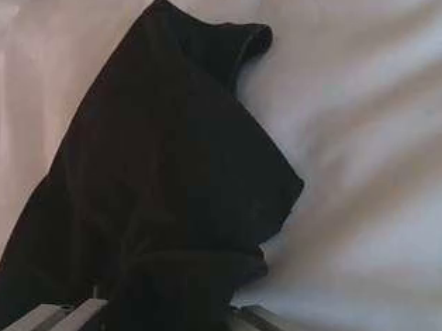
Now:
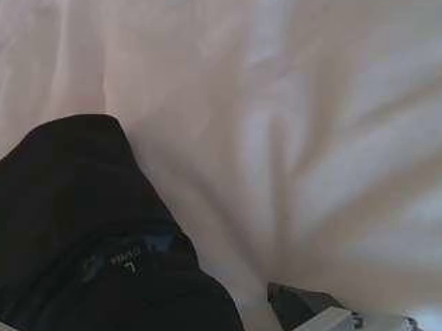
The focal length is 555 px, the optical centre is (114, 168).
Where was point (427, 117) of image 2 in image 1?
[327, 173]
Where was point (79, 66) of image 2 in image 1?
[20, 132]
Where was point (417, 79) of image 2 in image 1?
[314, 130]
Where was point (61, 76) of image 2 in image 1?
[6, 144]
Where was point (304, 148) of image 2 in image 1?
hidden
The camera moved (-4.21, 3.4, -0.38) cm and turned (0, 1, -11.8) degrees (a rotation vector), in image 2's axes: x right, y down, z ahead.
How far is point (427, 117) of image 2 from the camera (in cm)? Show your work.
Same point in image 1: (327, 173)
Lens distortion: small
Without the rotation = (327, 173) rotated by (0, -1, 11.8) degrees = (311, 215)
Shift in x = 311 − 427 = -116 px
Pixels from centre = 311 − 114 = 197 px
Depth = (focal length × move right − pixels from centre × move ahead) / shift = (555 × (-4.21) − 197 × (-0.38)) / (-116) = (-2336.55 − (-74.86)) / (-116) = -2261.69 / (-116) = 19.5 cm
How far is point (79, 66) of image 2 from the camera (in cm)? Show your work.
Same point in image 1: (20, 132)
Lens distortion: small
Without the rotation = (20, 132) rotated by (0, -1, 11.8) degrees = (19, 112)
Shift in x = 19 − 79 = -60 px
Pixels from centre = 19 − 114 = -95 px
Depth = (focal length × move right − pixels from centre × move ahead) / shift = (555 × (-4.21) − (-95) × (-0.38)) / (-60) = (-2336.55 − 36.1) / (-60) = -2372.65 / (-60) = 39.5 cm
